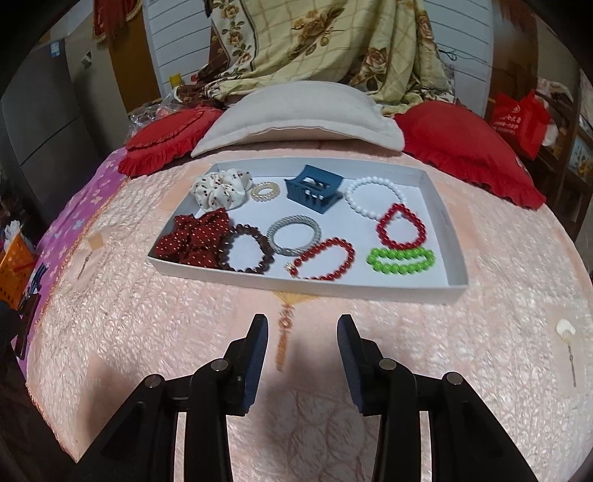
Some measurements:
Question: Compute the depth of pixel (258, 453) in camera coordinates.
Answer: about 127 mm

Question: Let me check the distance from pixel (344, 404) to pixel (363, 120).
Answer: about 411 mm

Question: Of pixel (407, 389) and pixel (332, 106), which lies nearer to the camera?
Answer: pixel (407, 389)

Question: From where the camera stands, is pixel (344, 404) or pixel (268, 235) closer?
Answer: pixel (344, 404)

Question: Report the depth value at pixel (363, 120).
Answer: about 334 mm

